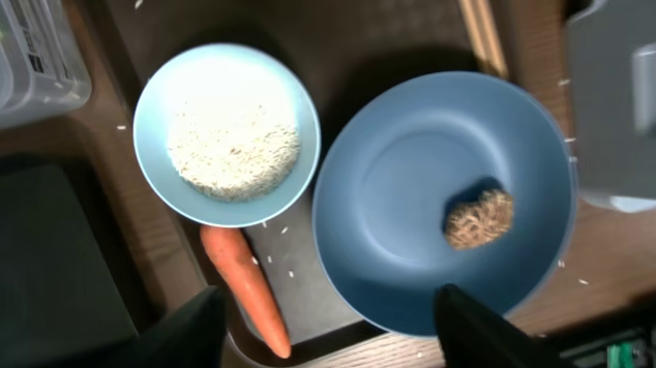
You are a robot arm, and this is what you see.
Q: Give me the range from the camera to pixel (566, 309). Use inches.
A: I'd say 13.1 in.
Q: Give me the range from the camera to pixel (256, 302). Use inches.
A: I'd say 10.6 in.
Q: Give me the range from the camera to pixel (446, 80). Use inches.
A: I'd say 9.1 in.
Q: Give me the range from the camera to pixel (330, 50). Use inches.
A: I'd say 10.2 in.
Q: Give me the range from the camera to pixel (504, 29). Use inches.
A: I'd say 10.6 in.
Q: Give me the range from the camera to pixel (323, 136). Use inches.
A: I'd say 10.7 in.
